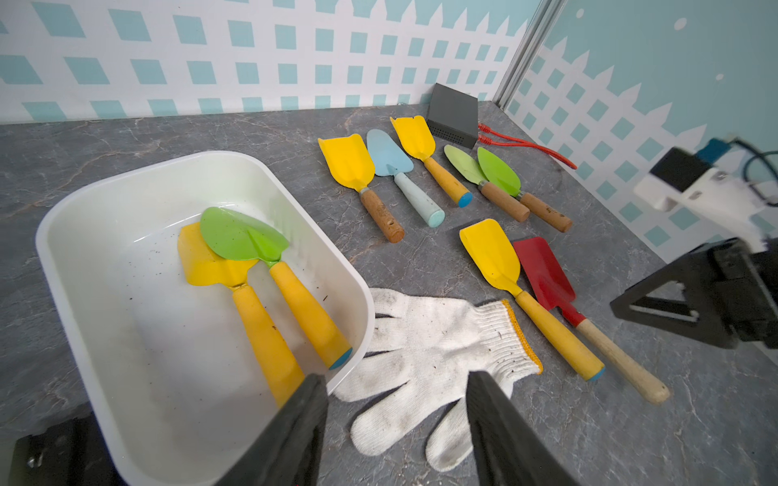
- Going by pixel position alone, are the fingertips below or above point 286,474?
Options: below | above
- above
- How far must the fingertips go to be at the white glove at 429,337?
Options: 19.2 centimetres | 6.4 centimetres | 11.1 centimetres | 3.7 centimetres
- 19.2 centimetres
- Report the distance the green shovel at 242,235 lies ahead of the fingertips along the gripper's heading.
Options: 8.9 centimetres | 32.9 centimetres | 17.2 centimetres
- 17.2 centimetres
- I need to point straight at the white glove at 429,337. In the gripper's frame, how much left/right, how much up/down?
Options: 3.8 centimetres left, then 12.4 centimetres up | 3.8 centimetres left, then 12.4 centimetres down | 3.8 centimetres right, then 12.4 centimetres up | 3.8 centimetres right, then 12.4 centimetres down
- 3.8 centimetres right, then 12.4 centimetres down
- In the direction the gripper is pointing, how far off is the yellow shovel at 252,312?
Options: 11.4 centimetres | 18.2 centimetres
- 11.4 centimetres
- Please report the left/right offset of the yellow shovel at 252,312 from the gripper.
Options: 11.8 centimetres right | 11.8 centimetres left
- 11.8 centimetres left
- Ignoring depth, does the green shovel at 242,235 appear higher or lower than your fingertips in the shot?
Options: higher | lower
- higher
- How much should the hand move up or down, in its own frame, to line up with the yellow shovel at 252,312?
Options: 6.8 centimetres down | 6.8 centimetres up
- 6.8 centimetres down
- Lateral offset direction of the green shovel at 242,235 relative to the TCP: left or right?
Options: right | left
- left
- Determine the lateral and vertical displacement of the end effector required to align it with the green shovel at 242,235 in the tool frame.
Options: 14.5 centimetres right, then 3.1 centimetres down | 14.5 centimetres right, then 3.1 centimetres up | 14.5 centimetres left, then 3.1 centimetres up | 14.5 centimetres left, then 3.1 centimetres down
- 14.5 centimetres left, then 3.1 centimetres down
